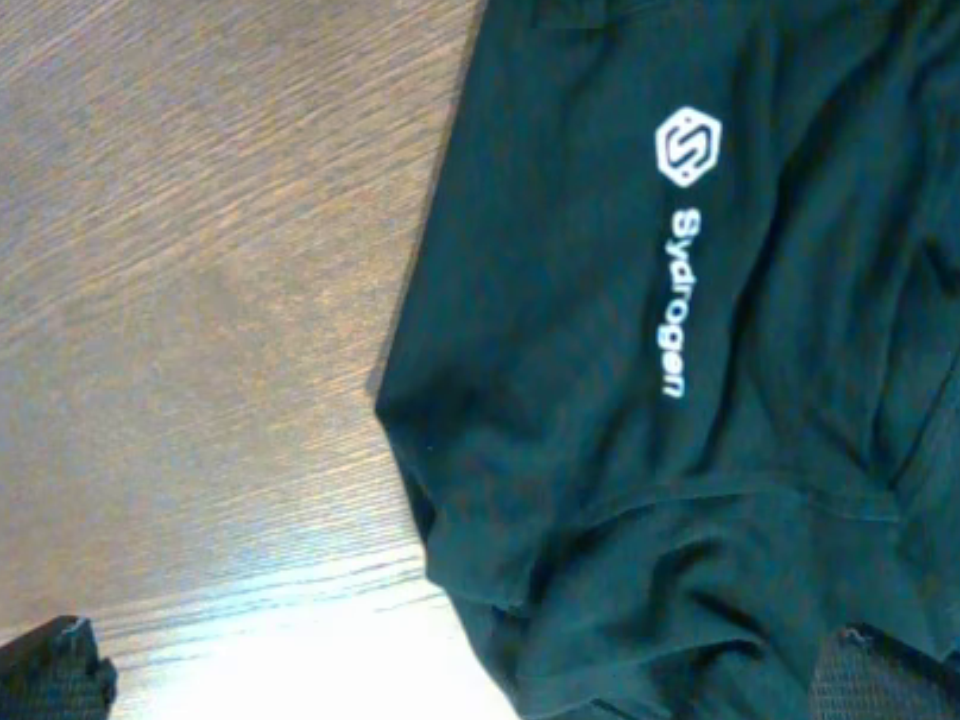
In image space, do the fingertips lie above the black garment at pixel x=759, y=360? no
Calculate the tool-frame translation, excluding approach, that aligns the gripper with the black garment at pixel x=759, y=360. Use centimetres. right 9.3cm, down 2.4cm
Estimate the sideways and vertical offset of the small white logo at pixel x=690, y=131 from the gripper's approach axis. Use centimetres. right 7.2cm, up 4.1cm
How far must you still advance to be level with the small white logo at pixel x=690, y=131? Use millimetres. 184mm
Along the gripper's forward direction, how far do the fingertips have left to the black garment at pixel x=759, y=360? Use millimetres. 151mm
